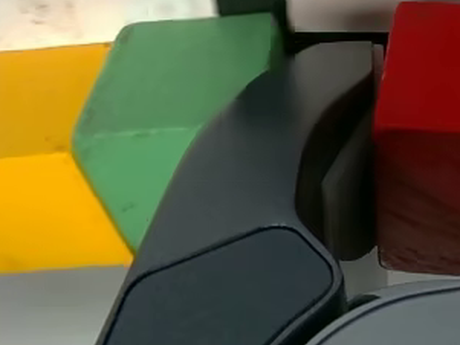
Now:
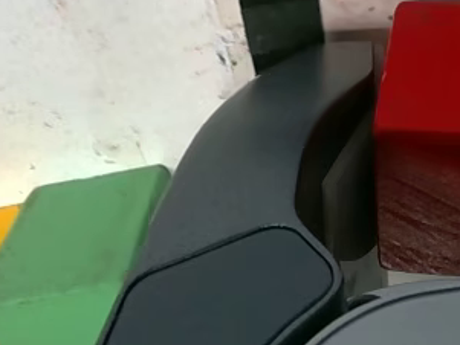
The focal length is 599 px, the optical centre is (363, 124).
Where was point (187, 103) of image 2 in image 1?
out of view
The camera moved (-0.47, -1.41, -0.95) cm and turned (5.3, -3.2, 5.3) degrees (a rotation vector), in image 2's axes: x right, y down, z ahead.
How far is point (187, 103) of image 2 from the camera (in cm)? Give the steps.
Match in image 1: out of view, so can't triangulate
Depth by eye ≈ 15.0 cm
